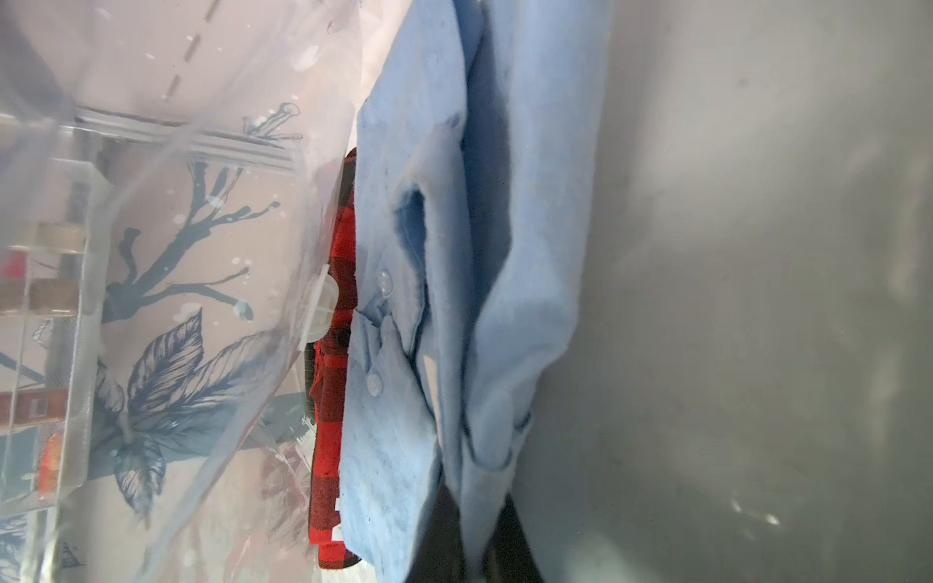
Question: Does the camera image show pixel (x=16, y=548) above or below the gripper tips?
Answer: Below

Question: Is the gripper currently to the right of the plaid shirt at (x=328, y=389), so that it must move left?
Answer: Yes

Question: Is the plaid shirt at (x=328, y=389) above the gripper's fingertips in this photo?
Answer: Yes

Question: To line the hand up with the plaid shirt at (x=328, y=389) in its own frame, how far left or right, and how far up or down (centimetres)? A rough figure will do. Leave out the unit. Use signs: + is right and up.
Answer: (-10, -8)

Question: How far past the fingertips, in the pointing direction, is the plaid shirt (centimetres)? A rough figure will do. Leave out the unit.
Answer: 12

